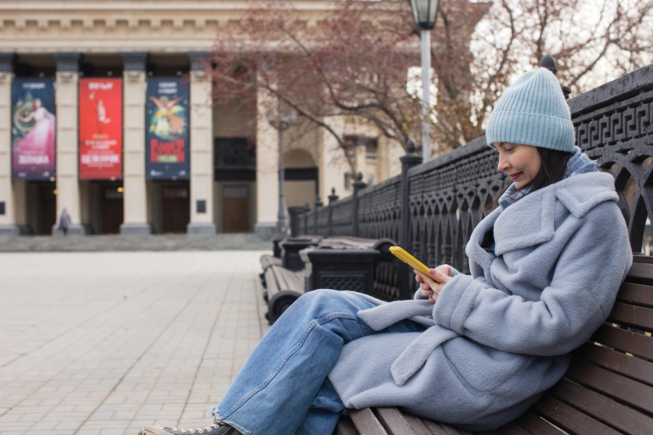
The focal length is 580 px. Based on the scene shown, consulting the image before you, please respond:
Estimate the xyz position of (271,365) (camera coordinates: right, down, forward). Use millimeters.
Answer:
(-197, 528, 2078)

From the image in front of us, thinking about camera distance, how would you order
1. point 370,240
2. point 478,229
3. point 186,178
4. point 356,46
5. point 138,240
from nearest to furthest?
point 478,229
point 370,240
point 356,46
point 138,240
point 186,178

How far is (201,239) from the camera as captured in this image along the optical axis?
34.8 metres

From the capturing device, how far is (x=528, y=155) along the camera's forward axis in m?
1.98

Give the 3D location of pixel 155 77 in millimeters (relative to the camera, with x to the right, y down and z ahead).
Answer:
(-11745, -9615, 40062)

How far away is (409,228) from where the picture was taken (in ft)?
19.7

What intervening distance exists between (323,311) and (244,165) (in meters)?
41.2

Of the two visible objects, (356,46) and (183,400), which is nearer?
(183,400)

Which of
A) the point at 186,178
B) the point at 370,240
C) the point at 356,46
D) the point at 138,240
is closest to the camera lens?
the point at 370,240

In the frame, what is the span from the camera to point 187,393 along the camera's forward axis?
13.3 ft

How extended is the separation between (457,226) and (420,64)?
946 centimetres

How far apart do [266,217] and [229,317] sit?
3224 cm

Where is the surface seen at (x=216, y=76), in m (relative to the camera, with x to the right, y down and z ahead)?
(-2.66, -3.42, 14.11)

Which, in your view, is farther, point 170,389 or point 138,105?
point 138,105

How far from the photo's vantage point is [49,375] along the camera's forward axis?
4.56 meters

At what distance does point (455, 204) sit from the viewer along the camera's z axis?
181 inches

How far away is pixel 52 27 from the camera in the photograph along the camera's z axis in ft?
130

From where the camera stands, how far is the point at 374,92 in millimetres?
11859

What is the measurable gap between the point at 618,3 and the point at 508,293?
903cm

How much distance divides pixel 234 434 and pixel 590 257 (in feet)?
4.29

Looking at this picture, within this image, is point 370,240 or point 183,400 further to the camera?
point 370,240

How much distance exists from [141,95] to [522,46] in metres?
33.4

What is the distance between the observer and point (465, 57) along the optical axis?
1115cm
